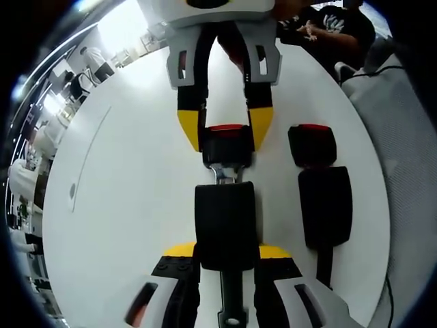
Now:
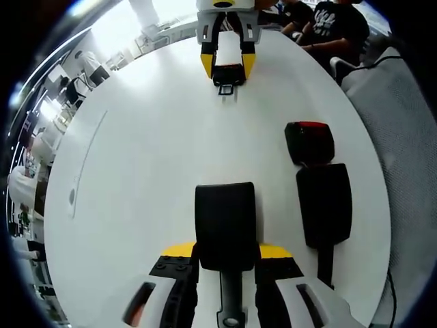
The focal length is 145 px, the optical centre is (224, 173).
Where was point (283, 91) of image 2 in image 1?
[287, 94]
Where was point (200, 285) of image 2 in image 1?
[202, 284]
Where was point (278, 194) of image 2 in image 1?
[281, 195]
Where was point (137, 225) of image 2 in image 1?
[139, 223]
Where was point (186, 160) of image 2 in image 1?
[190, 160]
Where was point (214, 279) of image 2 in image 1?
[214, 278]
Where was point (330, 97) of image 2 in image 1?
[333, 101]
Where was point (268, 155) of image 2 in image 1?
[271, 157]
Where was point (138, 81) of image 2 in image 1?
[142, 80]
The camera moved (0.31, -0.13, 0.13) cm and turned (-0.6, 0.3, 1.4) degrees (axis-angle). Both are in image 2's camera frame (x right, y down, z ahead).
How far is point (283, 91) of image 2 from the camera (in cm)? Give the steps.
Same point in image 1: (287, 94)
Lens distortion: too large to triangulate
Depth by eye ≈ 18.6 cm
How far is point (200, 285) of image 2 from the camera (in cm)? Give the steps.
Same point in image 1: (202, 284)
Lens distortion: too large to triangulate
Depth by eye ≈ 11.5 cm
